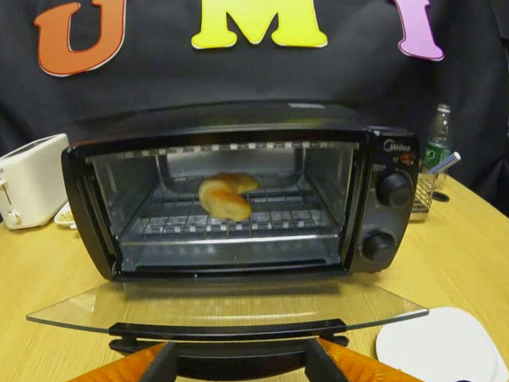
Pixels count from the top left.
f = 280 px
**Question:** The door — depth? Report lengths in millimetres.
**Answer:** 288 mm

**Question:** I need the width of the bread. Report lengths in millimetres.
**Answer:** 61 mm

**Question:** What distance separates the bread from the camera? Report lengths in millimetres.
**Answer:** 322 mm

